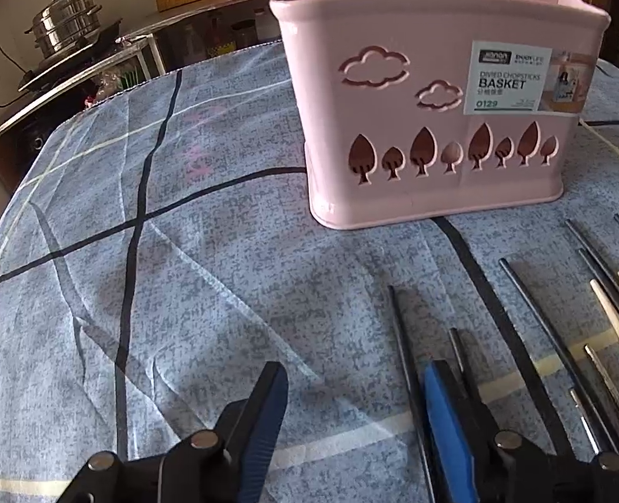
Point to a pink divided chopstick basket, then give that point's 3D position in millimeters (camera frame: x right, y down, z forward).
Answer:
(436,108), at (51, -60, 135)

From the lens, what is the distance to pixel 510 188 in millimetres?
165

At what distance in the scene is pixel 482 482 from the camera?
0.057 m

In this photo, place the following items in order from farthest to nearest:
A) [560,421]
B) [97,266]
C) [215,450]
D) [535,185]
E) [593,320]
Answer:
[97,266] → [535,185] → [593,320] → [560,421] → [215,450]

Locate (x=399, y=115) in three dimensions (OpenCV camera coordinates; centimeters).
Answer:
(3.5, -5.6, 13.7)

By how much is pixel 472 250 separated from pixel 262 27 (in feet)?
4.479

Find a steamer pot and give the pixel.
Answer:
(65, 23)

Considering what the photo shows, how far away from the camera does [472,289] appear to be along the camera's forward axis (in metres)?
0.140

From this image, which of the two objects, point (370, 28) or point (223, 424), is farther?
point (370, 28)

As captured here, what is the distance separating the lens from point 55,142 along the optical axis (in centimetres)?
37.1

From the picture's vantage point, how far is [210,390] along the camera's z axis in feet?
0.425

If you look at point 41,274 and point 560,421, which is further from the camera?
point 41,274

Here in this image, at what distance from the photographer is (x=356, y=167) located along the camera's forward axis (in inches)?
6.24

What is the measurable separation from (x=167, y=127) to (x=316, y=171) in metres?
0.196

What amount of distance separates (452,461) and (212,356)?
0.328 ft

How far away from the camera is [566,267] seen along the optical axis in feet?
0.450

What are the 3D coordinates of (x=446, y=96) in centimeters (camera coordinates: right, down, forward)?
(5.3, -6.4, 13.0)

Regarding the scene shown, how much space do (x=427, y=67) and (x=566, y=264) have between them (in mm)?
109

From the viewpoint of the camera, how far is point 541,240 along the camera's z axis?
149 millimetres
